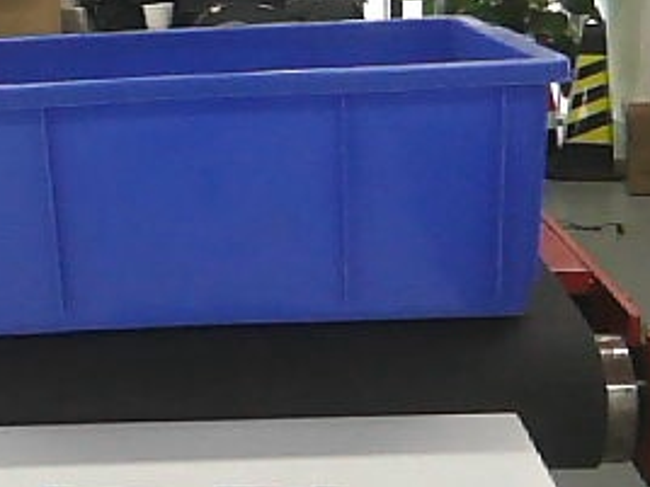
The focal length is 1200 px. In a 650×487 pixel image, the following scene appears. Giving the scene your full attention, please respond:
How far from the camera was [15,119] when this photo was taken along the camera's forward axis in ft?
2.472

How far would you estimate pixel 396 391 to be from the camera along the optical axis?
772 mm

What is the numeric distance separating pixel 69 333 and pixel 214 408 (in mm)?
122

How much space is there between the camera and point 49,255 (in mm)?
784

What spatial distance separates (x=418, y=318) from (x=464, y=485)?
0.562 ft

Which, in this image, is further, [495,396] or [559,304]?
[559,304]

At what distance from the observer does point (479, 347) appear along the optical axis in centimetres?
79.7

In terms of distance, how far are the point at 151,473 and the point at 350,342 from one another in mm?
174

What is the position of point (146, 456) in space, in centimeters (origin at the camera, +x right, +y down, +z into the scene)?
(-10.7, 12.9, 71.3)

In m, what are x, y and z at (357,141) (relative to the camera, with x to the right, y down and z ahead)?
(0.020, -0.065, 0.773)

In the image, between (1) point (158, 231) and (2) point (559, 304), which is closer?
(1) point (158, 231)

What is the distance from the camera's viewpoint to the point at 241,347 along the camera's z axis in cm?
79.9

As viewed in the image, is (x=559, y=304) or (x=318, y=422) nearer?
(x=318, y=422)

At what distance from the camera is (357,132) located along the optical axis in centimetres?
77.2

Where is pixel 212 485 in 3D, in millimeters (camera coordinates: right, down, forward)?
(-64, 138, 675)

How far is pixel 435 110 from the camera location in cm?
77.0

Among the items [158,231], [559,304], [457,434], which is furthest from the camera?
[559,304]

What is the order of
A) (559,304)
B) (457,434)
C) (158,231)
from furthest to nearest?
(559,304), (158,231), (457,434)

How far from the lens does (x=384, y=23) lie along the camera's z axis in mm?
1084

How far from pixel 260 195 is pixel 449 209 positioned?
0.122m

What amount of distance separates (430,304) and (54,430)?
26.0cm

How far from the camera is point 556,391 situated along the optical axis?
776mm

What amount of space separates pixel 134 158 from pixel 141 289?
0.090m
